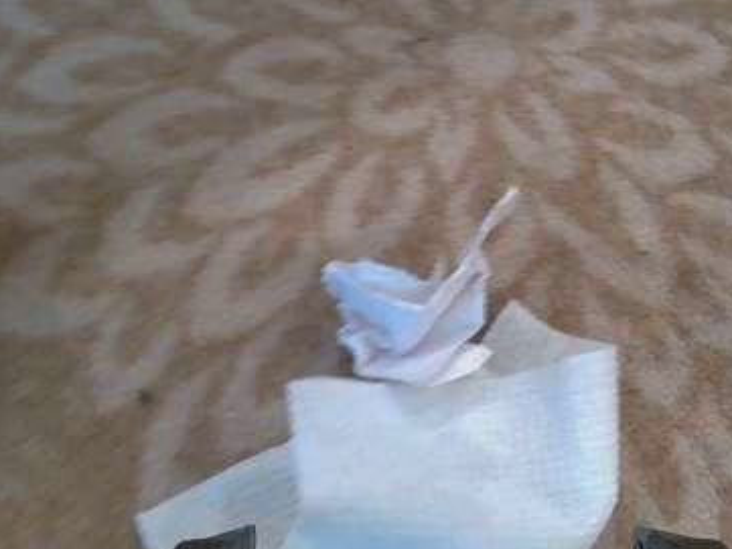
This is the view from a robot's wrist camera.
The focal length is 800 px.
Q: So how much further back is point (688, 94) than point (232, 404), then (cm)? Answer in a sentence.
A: Measured from the camera, point (688, 94) sits behind point (232, 404) by 5.1 cm.
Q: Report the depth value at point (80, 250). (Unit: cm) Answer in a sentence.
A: Seen from the camera, point (80, 250) lies at a depth of 32.9 cm.
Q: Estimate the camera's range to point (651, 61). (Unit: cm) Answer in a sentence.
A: The distance between the camera and point (651, 61) comes out to 35.8 cm.
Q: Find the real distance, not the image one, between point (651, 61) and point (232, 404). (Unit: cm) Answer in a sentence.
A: Measured point to point, point (651, 61) and point (232, 404) are 23.6 cm apart.
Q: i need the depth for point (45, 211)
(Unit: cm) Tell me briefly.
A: Measured from the camera, point (45, 211) is 33.7 cm away.
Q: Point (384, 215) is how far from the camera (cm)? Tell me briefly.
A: The depth of point (384, 215) is 33.0 cm.
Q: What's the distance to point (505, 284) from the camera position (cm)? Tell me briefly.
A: The range from the camera to point (505, 284) is 31.6 cm.
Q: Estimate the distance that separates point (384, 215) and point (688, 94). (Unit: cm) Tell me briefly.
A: The distance separating point (384, 215) and point (688, 94) is roughly 14.6 cm.
